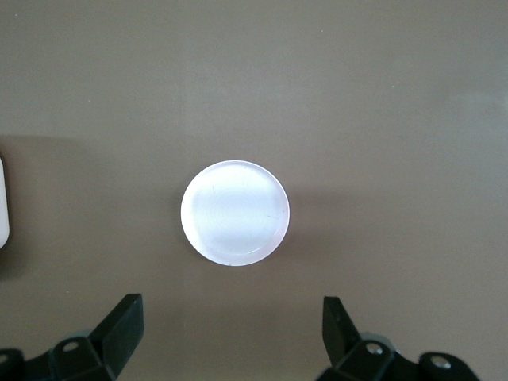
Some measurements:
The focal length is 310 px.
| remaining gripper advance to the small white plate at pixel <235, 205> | 37.7 cm. |
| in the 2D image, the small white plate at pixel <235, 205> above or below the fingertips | Above. |
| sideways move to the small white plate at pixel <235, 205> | 2.2 cm left. |
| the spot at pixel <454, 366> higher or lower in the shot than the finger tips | Lower. |
